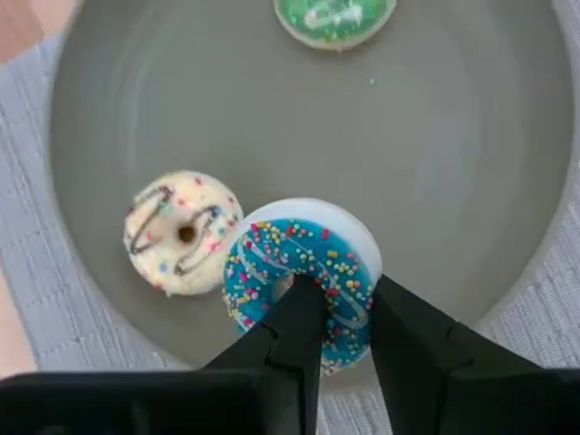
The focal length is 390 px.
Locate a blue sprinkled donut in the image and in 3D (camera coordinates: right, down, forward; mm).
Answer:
(295,277), at (1, 15, 99)

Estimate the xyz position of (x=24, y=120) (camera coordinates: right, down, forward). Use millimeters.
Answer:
(-130, -48, 196)

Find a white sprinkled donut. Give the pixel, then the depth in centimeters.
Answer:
(180, 232), 15.7 centimeters

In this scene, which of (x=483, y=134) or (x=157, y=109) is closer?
(x=483, y=134)

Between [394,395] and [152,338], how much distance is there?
0.10 metres

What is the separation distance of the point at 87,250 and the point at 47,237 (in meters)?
0.05

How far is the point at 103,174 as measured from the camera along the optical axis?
0.17m

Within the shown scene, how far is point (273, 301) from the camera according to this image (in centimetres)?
10.3

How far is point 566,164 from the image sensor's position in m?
0.13

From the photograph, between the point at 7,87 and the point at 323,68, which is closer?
the point at 323,68

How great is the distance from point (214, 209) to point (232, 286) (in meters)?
0.05

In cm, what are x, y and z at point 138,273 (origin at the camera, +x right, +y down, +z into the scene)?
(-6.2, 2.3, 16.2)

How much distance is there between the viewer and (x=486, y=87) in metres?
0.15

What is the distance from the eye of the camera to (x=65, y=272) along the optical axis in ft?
0.62

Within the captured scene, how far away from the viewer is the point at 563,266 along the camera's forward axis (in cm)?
14.6

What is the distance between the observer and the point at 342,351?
0.10 metres

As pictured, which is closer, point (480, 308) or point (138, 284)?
point (480, 308)

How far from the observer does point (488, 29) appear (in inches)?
5.67

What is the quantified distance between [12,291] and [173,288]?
0.10m
